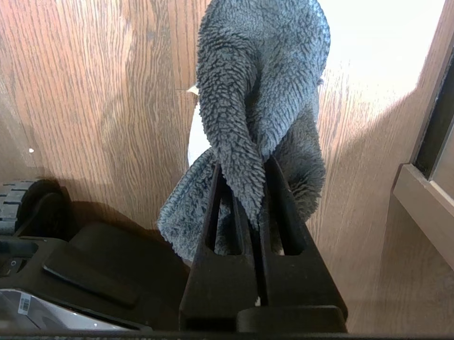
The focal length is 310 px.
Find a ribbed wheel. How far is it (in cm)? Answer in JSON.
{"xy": [9, 207], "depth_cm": 42.9}
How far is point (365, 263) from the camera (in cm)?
61.1
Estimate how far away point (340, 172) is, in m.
0.515
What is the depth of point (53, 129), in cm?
48.4
